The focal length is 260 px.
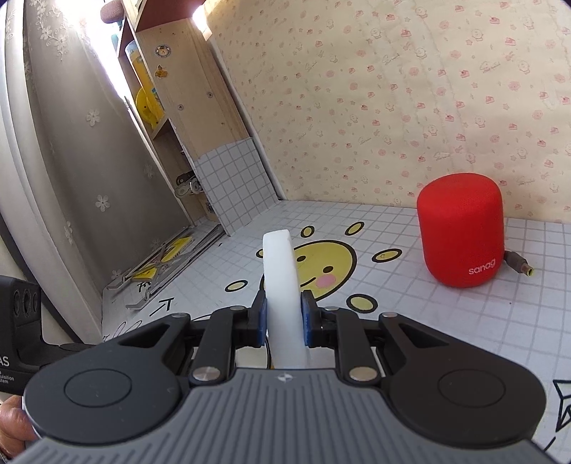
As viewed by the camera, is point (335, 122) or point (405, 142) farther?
point (335, 122)

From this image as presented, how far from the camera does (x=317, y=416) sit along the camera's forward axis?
0.044 metres

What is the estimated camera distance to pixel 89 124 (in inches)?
16.54

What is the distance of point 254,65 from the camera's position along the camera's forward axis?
0.372 m

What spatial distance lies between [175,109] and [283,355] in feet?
1.471

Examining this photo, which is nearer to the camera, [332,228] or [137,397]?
[137,397]

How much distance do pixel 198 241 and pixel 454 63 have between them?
21.15 inches

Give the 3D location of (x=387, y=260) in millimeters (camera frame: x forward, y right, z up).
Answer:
(270, 107, -29)

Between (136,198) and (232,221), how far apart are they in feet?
0.881

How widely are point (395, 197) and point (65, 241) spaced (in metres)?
0.560

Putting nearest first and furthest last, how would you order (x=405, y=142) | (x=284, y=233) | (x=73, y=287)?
(x=284, y=233)
(x=405, y=142)
(x=73, y=287)

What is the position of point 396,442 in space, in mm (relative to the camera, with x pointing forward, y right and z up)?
(34, 20, -38)

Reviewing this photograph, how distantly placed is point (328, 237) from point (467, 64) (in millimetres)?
277

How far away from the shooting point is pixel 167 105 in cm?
39.9

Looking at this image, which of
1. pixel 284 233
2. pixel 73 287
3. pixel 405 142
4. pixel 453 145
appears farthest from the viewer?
pixel 73 287

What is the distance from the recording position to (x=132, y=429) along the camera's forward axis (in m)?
0.034

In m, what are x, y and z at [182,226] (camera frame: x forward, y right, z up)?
(0.679, -0.278, 0.017)

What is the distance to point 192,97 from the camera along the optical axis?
16.61 inches

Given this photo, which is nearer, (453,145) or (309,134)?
(453,145)

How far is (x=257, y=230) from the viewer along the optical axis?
47.5 cm

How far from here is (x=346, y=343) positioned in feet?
0.233

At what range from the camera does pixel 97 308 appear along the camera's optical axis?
414 mm

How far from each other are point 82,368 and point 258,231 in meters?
0.424
